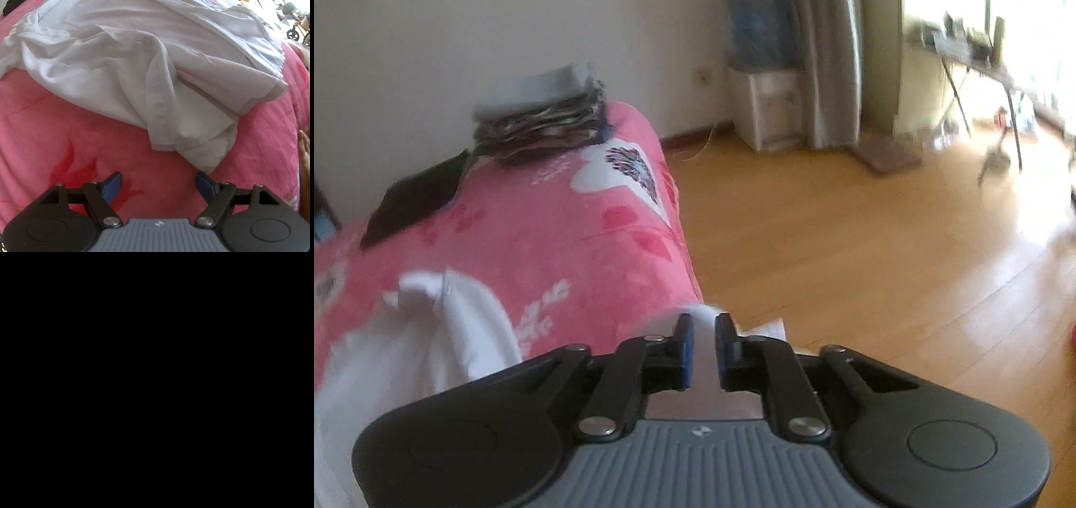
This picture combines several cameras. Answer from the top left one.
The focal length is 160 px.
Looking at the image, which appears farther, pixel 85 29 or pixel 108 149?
pixel 85 29

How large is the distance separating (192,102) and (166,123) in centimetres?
3.9

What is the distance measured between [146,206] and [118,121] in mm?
91

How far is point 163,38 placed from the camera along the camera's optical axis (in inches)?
7.99

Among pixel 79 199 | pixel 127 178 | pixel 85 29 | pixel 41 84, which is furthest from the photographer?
pixel 85 29

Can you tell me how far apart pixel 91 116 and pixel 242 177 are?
17.9 cm

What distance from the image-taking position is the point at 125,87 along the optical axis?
6.69 inches

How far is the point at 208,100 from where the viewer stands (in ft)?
0.556

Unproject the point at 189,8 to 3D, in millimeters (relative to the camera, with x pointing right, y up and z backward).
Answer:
(59, 210, -220)

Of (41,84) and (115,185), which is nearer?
(115,185)

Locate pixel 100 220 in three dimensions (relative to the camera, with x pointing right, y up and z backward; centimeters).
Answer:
(-2.4, -4.1, -5.8)

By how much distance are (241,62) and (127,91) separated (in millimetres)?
164

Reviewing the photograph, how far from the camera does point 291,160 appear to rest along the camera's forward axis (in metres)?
0.154

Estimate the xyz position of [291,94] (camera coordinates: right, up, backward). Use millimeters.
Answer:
(234, 60, -195)

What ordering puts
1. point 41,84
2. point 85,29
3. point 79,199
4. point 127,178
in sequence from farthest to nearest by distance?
point 85,29 > point 41,84 > point 127,178 > point 79,199

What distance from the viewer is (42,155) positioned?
14.7 centimetres

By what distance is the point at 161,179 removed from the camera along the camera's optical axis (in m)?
0.147

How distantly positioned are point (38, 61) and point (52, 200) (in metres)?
0.224

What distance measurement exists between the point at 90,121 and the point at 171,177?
0.104 m

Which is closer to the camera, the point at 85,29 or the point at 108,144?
the point at 108,144

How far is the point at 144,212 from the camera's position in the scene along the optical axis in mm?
135

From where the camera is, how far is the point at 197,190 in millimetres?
145

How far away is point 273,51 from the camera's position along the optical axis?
0.214 metres
